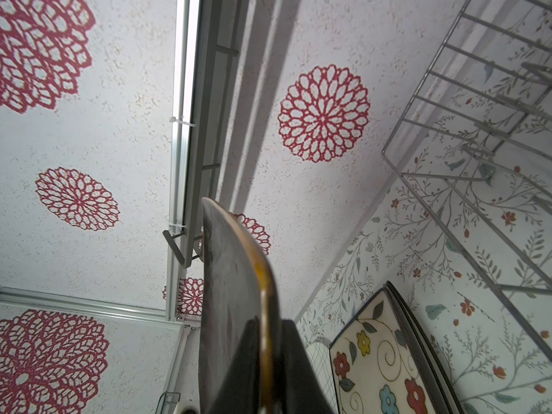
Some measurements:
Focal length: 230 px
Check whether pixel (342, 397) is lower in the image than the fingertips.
Yes.
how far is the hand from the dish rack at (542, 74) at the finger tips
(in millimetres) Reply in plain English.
Straight-line range from the fingertips to the dish rack at (542, 74): 384 millimetres.
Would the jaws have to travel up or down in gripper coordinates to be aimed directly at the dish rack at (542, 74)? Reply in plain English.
For pointing at the dish rack at (542, 74), the required vertical shift in the gripper frame is up.
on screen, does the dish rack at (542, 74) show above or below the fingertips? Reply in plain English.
The dish rack at (542, 74) appears above the fingertips in the image.
